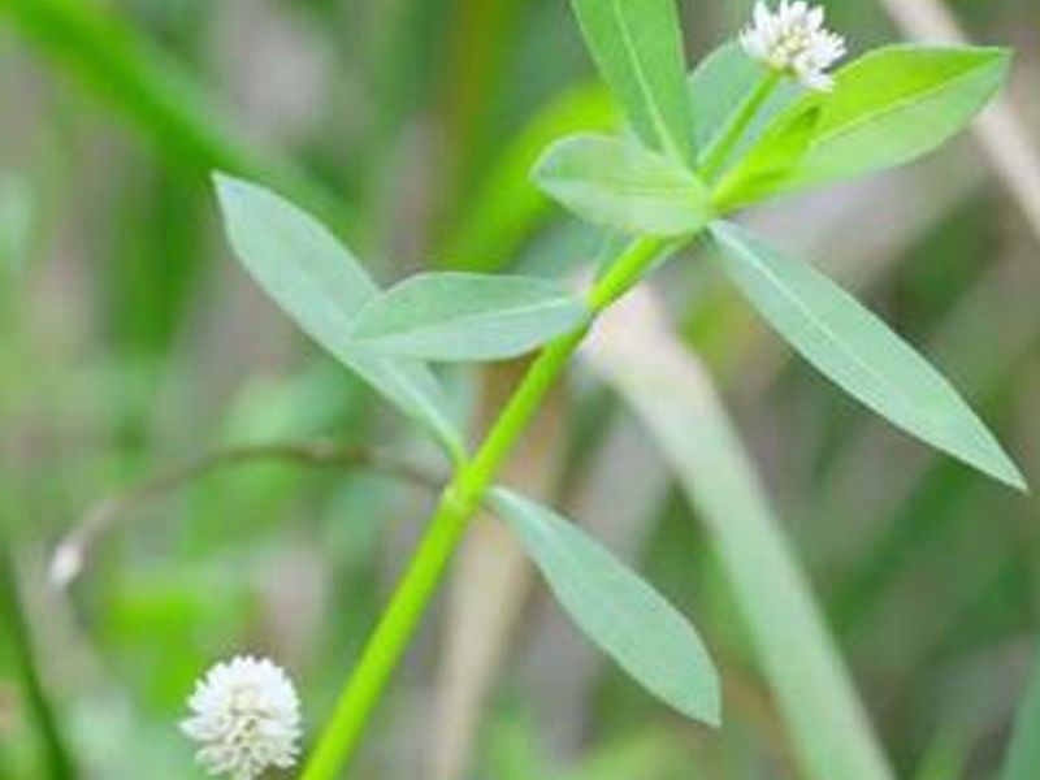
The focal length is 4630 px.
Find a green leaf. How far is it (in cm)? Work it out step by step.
Pixel: (859, 350)
Edges: (711, 228), (1023, 485)
Span in the image = √((1023 − 711)² + (485 − 228)²) = 404 px
Actual span ≈ 4.4 cm
Depth = focal length × actual span / span in the image = 4630 × 4.4 / 404 = 50.4 cm
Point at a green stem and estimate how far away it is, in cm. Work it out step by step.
Pixel: (737, 125)
Edges: (702, 178), (776, 70)
Span in the image = √((776 − 702)² + (178 − 70)²) = 131 px
Actual span ≈ 1.4 cm
Depth = focal length × actual span / span in the image = 4630 × 1.4 / 131 = 49.5 cm
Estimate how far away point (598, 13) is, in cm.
50.8
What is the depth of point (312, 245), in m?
0.543
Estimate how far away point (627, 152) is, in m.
0.498
